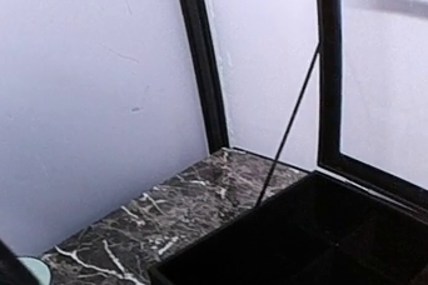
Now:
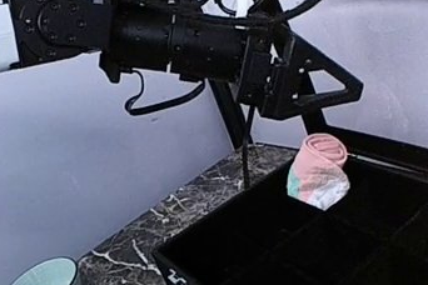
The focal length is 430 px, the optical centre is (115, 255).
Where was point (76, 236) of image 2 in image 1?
[40, 230]
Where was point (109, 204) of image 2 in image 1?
[77, 196]
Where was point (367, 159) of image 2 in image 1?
[380, 195]
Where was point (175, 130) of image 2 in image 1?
[155, 124]
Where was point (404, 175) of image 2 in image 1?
[420, 220]
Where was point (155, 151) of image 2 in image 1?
[132, 144]
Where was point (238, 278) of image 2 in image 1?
out of view
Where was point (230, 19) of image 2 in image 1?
moved
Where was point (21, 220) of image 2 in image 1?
out of view
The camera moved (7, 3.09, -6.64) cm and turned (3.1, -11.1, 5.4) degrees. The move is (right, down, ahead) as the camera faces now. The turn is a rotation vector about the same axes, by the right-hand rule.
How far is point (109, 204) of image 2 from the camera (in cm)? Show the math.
In image 1: (77, 196)
Lens distortion: small
With the camera's turn undone = (77, 196) rotated by (-3.1, 11.1, -5.4) degrees = (156, 219)
Shift in x = 156 − 109 = 47 px
Pixels from centre = 156 − 115 = 41 px
Depth = (focal length × move right − pixels from centre × move ahead) ÷ shift = (430 × 7 − 41 × (-6.64)) ÷ 47 = (3010 − (-272.24)) ÷ 47 = 3282.24 ÷ 47 = 69.8 cm
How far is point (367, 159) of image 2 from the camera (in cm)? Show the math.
In image 1: (380, 195)
Lens distortion: too large to triangulate
Depth ≈ 39.6 cm
